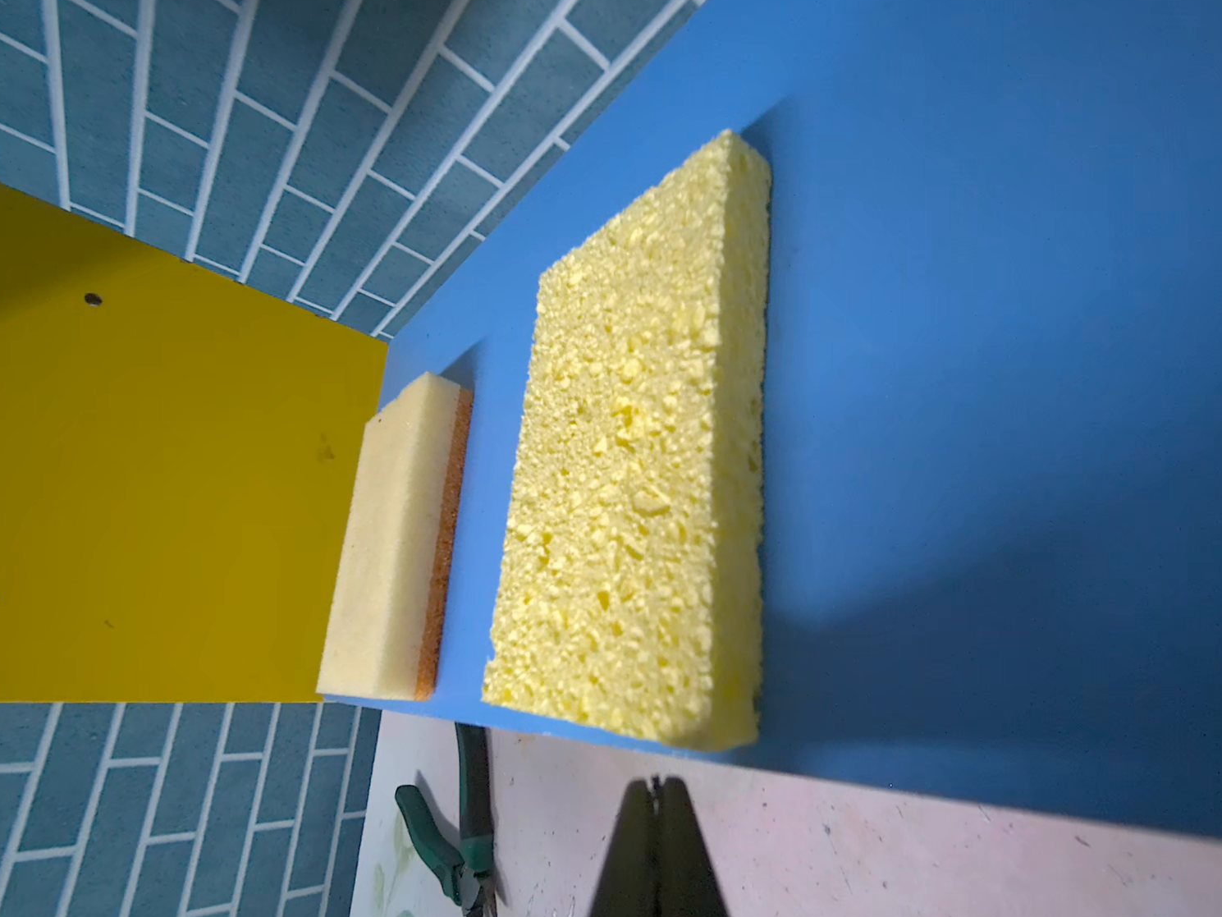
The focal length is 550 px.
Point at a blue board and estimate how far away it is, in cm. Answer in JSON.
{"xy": [1092, 554], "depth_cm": 7.2}
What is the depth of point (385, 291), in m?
0.55
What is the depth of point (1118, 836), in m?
0.17
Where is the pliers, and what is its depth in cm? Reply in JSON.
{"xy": [464, 868], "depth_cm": 39.1}
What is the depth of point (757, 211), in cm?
12.5
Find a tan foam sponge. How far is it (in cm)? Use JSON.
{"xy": [392, 581], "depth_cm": 19.9}
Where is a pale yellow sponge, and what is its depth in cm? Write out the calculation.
Position in the image: (628, 608)
Endpoints: (618, 732), (661, 183)
Apparent size = √((661 − 618)² + (732 − 183)²) = 551 px
Physical size ≈ 11.8 cm
Distance from the camera = focal length × physical size / apparent size = 550 × 11.8 / 551 = 11.8 cm
